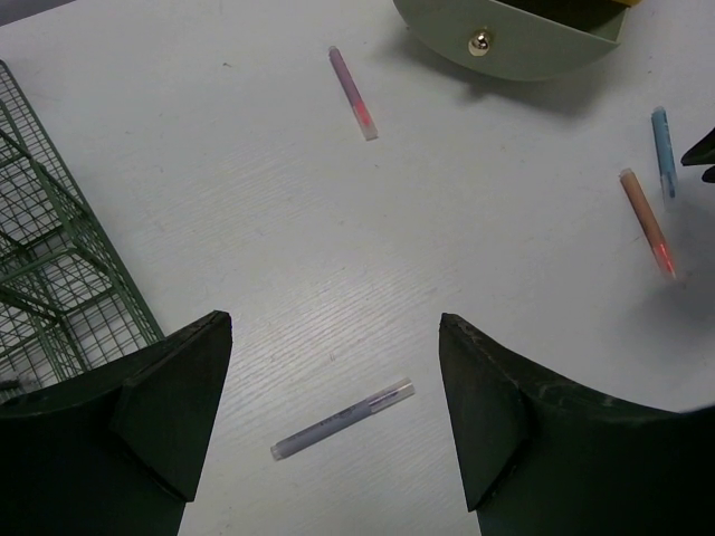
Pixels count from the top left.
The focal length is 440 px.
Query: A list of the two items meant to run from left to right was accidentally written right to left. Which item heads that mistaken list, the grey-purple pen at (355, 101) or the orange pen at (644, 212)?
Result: the orange pen
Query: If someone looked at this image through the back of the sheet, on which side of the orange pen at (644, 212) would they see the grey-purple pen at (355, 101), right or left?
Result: right
